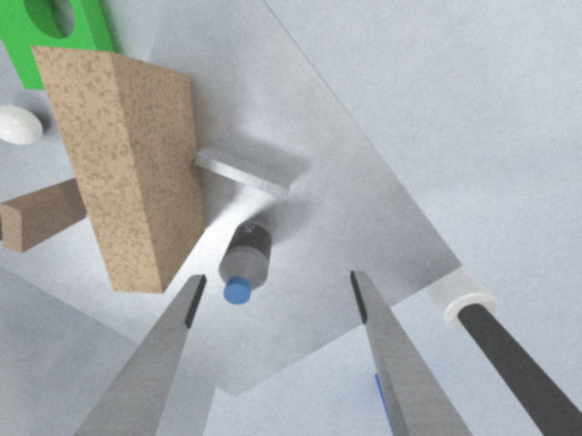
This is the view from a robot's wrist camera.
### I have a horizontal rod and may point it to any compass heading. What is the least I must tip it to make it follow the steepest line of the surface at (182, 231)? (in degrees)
90

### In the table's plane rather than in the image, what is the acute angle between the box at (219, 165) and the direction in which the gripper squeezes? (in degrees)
24

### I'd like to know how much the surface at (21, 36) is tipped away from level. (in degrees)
0

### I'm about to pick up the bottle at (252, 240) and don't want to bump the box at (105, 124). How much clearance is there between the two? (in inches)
1.7

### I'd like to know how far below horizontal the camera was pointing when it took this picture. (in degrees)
64

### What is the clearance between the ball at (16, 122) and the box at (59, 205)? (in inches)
2.1

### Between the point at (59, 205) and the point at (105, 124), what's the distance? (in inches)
8.0

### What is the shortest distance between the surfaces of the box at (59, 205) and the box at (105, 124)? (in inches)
4.1

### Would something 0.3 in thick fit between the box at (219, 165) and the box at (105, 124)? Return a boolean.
true

